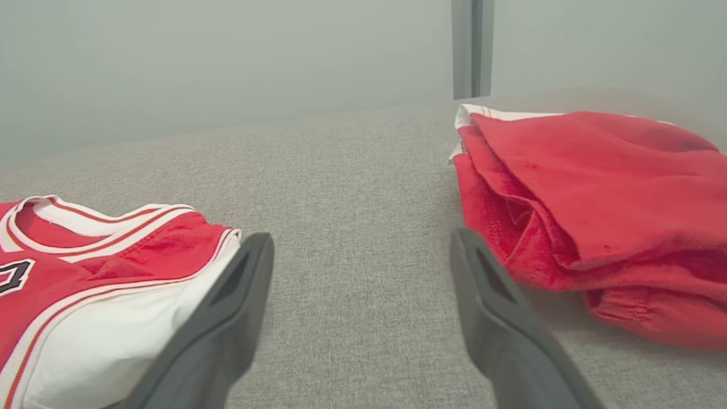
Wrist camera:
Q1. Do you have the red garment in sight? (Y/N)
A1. Y

